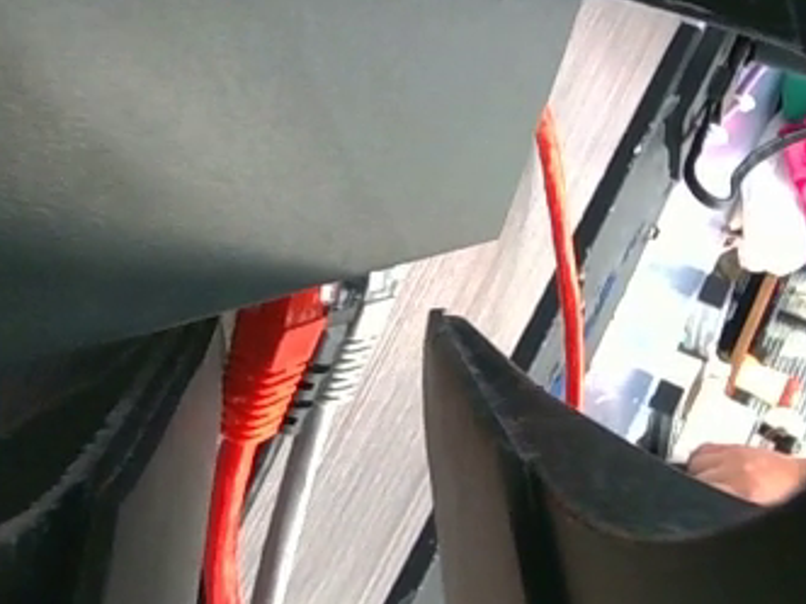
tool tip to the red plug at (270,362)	1 centimetre
